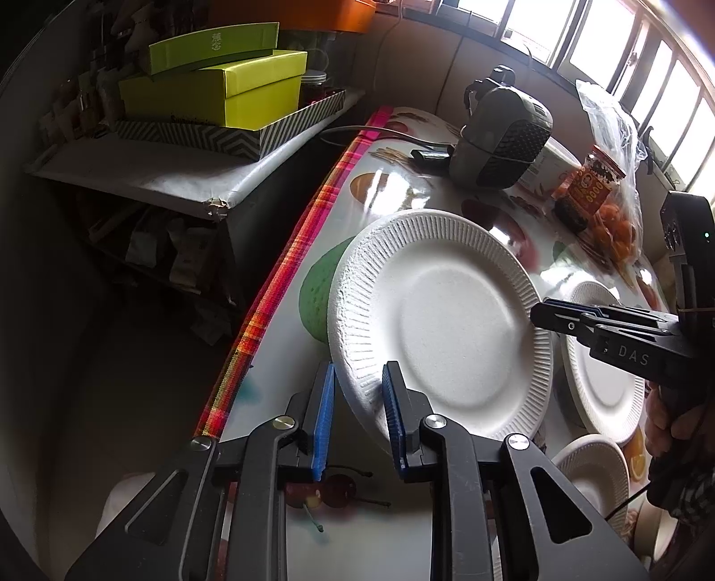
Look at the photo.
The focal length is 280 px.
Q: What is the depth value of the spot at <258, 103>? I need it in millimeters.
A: About 243 mm.
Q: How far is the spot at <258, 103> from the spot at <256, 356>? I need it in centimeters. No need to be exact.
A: About 28 cm.
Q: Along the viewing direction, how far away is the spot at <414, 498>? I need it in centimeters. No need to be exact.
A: About 12 cm.
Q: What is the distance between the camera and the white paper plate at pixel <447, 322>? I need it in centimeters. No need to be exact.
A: About 16 cm.
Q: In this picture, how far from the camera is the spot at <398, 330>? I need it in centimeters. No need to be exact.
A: About 15 cm.
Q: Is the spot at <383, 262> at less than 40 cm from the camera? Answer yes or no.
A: Yes.
